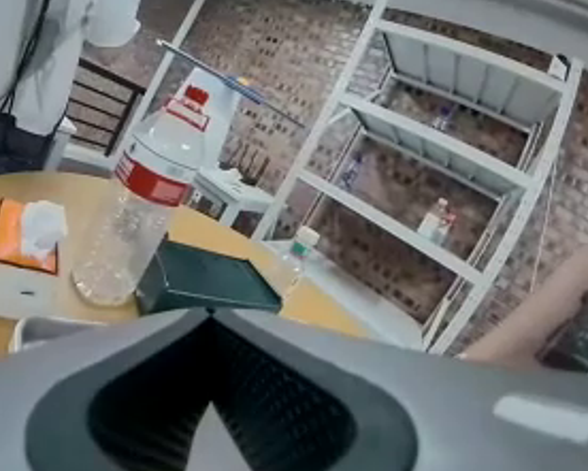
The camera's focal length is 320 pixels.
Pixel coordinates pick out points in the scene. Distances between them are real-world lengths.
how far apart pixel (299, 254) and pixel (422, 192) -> About 60.3in.
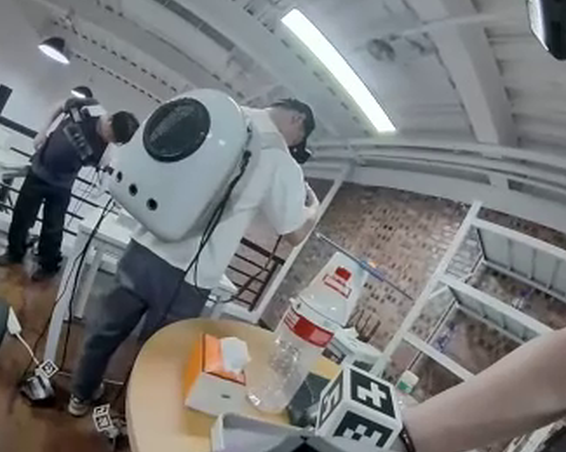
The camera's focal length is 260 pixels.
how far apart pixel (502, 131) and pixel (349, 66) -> About 49.5in.
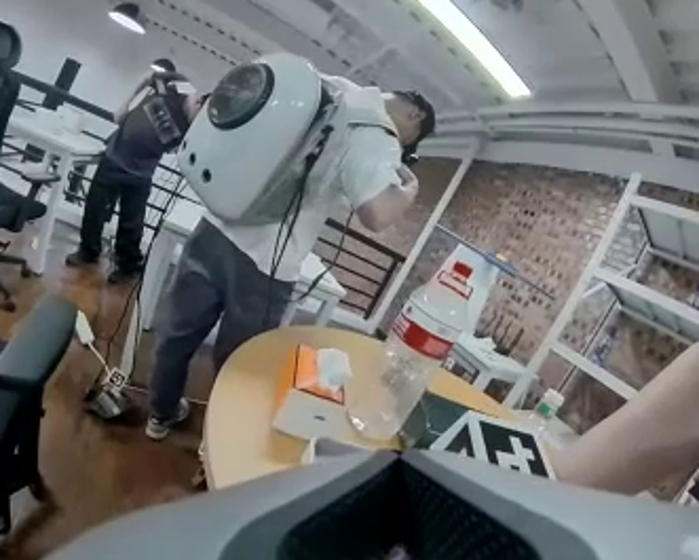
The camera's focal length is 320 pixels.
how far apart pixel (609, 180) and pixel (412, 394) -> About 100.8in.
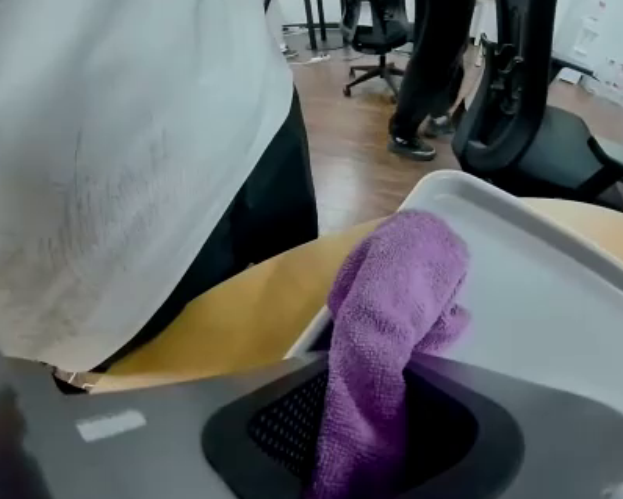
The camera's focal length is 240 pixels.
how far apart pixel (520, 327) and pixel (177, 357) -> About 8.9in.
